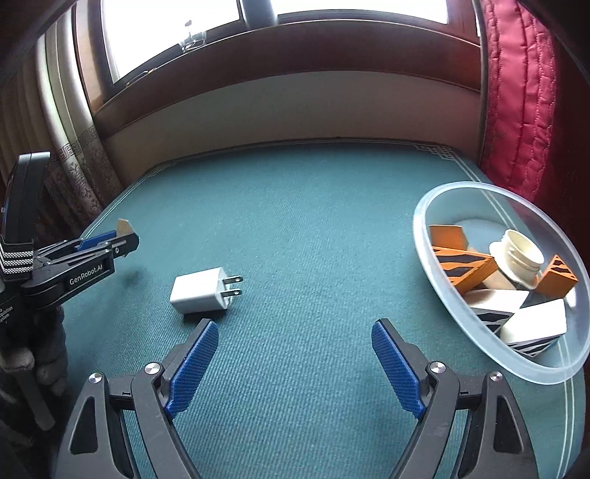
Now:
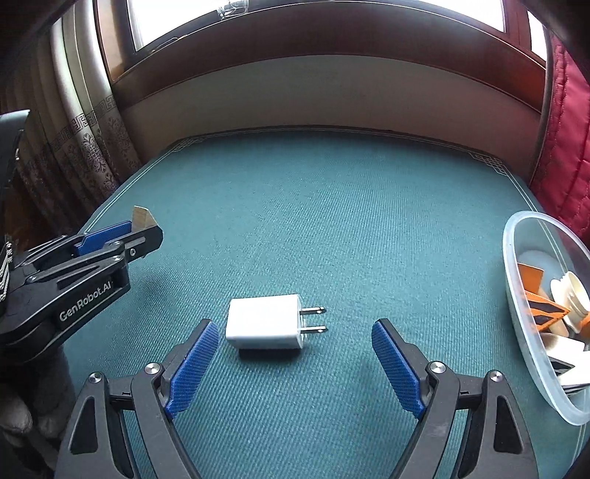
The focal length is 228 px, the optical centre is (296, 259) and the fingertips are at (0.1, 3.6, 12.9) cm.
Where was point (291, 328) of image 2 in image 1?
[213, 290]
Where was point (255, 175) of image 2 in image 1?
[218, 188]
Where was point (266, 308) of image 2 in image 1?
[198, 279]
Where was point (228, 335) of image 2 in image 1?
[171, 300]
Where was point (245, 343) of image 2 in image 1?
[184, 307]
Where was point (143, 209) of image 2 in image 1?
[125, 221]
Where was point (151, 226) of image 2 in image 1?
[130, 233]
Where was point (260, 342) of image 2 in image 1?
[194, 304]
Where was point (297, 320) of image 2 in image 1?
[219, 286]
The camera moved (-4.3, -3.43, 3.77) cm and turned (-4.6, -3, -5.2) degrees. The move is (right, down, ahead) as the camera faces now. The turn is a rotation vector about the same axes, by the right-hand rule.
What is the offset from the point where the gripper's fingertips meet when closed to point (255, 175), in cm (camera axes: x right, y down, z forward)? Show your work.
In image 1: (218, 188)
Lens distortion: too large to triangulate
Depth by eye: about 27.9 cm
Right of the camera: about -5.4 cm
Down from the camera: about -10.9 cm
Offset = (right, down, depth) - fingertips = (-5.4, -10.9, 27.9) - (0.1, 3.6, 12.9) = (-5.5, -14.5, 15.0) cm
Would closing now pinch that exact spot? no
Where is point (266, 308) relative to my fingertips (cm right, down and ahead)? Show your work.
In image 1: (198, 279)
Lens distortion: small
Corrected for the turn = (198, 279) rotated by (4.6, 3, 5.2) degrees = (211, 252)
Disparity in y = 252 - 308 = -56 px
Pixels from centre = 252 - 259 = -7 px
Depth = (focal length * move down - pixels from centre * move ahead) / disparity = (228 * (-3.43) - (-7) * 3.77) / (-56) = (-782.04 - (-26.39)) / (-56) = -755.65 / (-56) = 13.5 cm
Right of the camera = (x - centre x) * depth / focal length = (266 - 296) * 13.5 / 228 = -1.8 cm
Down from the camera = (y - centre y) * depth / focal length = (308 - 259) * 13.5 / 228 = 2.9 cm
Offset = (right, down, depth) - fingertips = (-1.8, 2.9, 13.5) - (0.1, 3.6, 12.9) = (-1.9, -0.7, 0.6) cm
Would closing now pinch that exact spot? maybe
